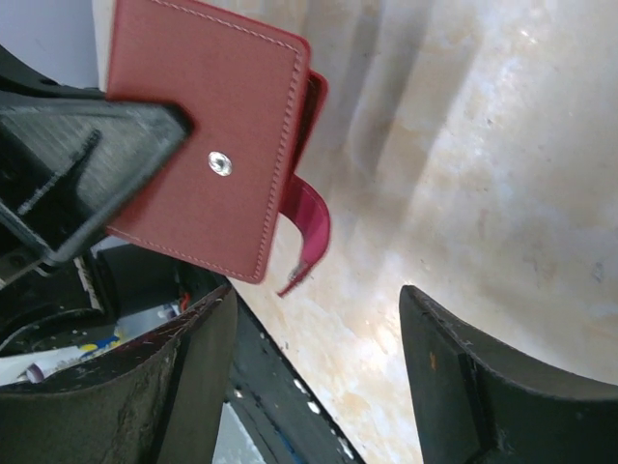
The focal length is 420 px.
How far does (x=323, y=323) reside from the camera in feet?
0.785

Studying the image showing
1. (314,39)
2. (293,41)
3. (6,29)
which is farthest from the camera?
(6,29)

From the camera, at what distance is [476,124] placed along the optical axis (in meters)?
0.138

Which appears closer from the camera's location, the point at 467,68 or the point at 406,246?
the point at 467,68

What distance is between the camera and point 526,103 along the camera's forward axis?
12.3cm

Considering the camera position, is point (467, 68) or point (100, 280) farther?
point (100, 280)

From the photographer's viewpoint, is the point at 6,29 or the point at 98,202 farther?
the point at 6,29

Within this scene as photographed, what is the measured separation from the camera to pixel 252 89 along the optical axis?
0.140 m

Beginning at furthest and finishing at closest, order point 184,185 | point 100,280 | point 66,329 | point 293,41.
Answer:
point 100,280 → point 66,329 → point 184,185 → point 293,41

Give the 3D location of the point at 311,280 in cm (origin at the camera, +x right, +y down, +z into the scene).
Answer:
(0.2, 2.8, 24.0)

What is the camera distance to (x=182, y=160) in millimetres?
160

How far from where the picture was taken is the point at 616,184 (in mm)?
109

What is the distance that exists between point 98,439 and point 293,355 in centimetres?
22.7

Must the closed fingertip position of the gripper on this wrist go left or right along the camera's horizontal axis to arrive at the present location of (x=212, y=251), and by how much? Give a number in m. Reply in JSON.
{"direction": "left", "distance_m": 0.044}

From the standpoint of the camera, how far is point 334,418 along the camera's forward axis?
25.4cm

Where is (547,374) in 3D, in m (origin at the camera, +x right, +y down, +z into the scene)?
(0.042, 0.025, 0.071)

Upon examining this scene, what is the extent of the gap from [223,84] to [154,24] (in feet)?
0.094

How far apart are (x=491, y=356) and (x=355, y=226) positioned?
120 millimetres

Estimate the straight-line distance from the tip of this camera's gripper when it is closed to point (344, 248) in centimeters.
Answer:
6.4

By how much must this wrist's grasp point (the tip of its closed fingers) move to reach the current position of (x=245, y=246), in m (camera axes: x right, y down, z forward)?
(-0.029, -0.016, 0.023)

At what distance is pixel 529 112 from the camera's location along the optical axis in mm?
123

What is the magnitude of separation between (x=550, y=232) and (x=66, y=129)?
17.5cm

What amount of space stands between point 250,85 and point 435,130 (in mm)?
67

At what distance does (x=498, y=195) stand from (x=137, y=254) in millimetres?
311

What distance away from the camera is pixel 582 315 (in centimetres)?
12.4

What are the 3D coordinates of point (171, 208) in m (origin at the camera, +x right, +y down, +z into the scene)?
(-0.055, -0.009, 0.171)

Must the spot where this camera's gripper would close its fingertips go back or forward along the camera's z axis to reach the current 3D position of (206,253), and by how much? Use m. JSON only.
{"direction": "forward", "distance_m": 0.030}
